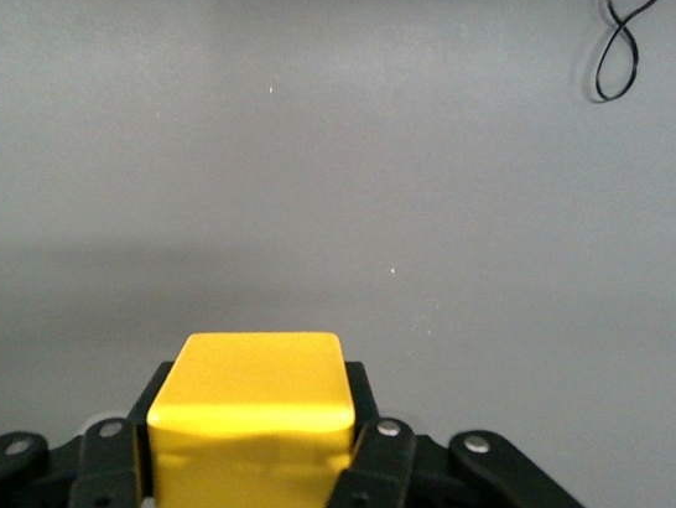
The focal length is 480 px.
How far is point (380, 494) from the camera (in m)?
0.09
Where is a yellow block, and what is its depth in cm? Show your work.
Pixel: (250, 414)
Edge pixels: (149, 425), (353, 425)
Apparent size = 353 - 149 = 204 px
Actual size ~ 4.7 cm
Distance from the camera = focal length * actual size / apparent size = 480 * 4.7 / 204 = 11.1 cm
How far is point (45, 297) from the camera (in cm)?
55.2
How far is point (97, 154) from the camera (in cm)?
51.4
